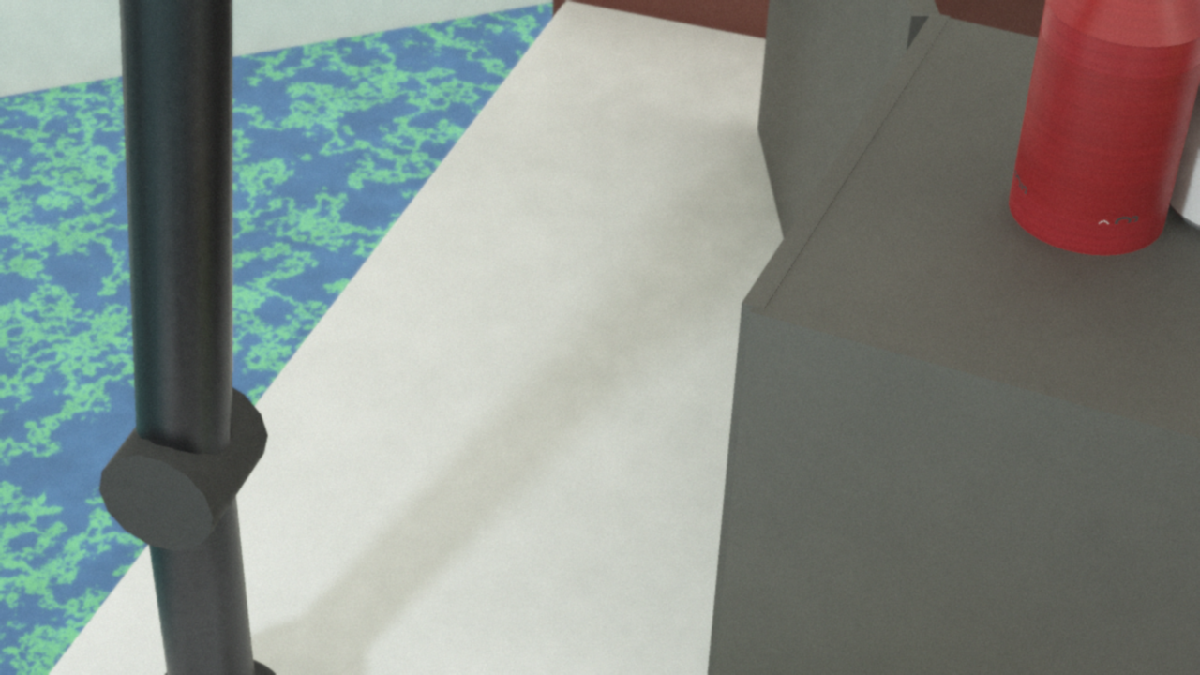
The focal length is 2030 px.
Question: What's the camera depth reading for the point at column 399, row 112, in inches?
Answer: 117

Question: distance between the point at column 139, row 589 and the point at column 753, row 513, in inches?
Answer: 16

Question: Which object lies further away from the lens, the point at column 1195, row 393 or the point at column 892, row 42?
Answer: point at column 892, row 42

Question: Find the distance between the point at column 892, row 42 and the point at column 399, row 112. Answer in inches.
Answer: 80

Question: Is it the point at column 200, row 583 or the point at column 139, row 589 that's farther from the camera?
Answer: point at column 139, row 589

Question: Tell me the distance from the camera to the point at column 1093, row 654. Answer in inches.
Answer: 31

